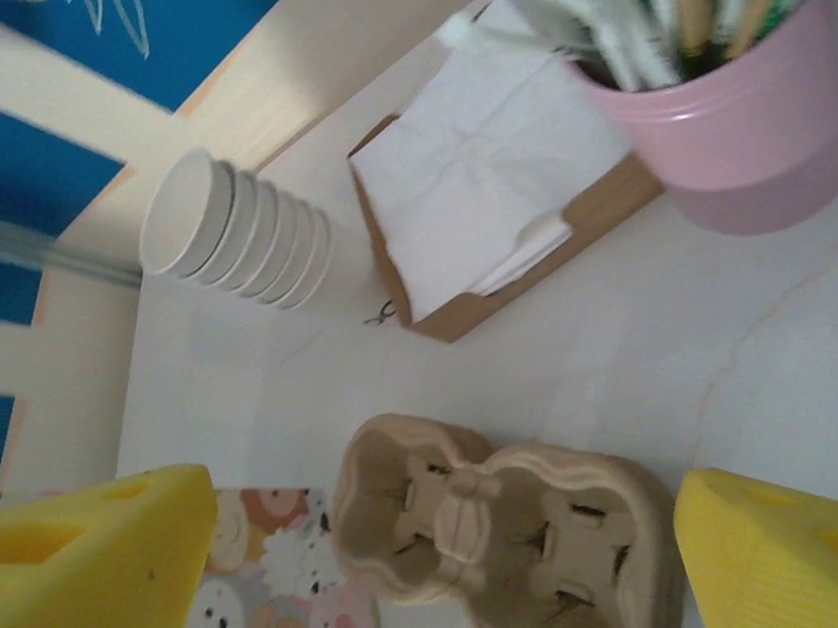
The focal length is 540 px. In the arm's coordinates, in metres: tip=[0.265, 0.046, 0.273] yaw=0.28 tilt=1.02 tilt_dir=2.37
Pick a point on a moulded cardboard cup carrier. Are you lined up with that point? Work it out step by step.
Moulded cardboard cup carrier: at (502, 511)
Going straight down, the gripper lands at: (754, 500)
Gap right in the image ≈ -0.111 m
Gap up in the image ≈ -0.007 m
Image right, in the arm's axes = (cos(yaw), sin(yaw)) = (cos(0.28), sin(0.28)) = (0.961, 0.276)
Image up, in the arm's axes = (-sin(yaw), cos(yaw)) = (-0.276, 0.961)
Move = gap right * image right + gap up * image up = -0.111 * (0.961, 0.276) + (-0.007) * (-0.276, 0.961) = (-0.105, -0.037) m
New position = tip + move = (0.265, 0.046) + (-0.105, -0.037) = (0.160, 0.009) m
Distance to move = sqrt((-0.105)^2 + (-0.037)^2) = 0.111 m
Lined up (within 0.02 m)? 0.111 >= 0.02, so no
